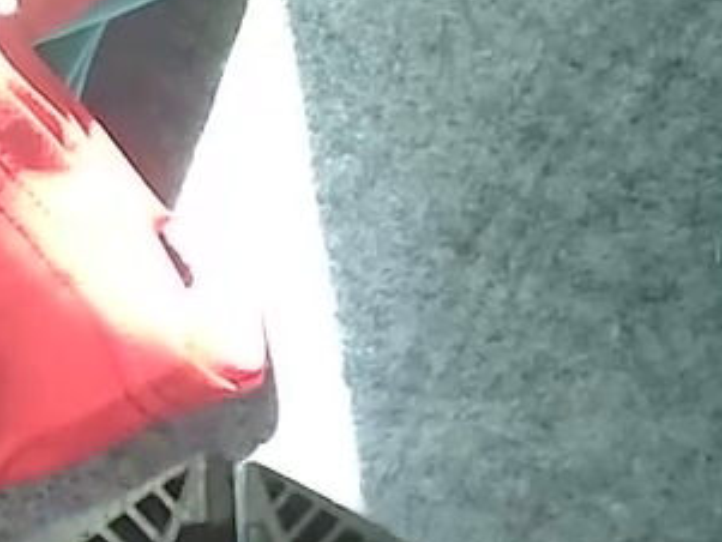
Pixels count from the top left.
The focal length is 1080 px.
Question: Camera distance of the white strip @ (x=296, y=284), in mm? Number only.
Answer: 254

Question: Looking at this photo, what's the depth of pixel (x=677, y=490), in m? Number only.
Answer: 0.256

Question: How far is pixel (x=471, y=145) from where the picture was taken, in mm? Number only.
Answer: 253

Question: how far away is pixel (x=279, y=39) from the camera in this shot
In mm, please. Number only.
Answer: 252

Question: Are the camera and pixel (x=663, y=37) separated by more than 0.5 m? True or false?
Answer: False.

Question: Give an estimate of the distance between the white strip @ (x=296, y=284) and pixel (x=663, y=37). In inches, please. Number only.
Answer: 3.9

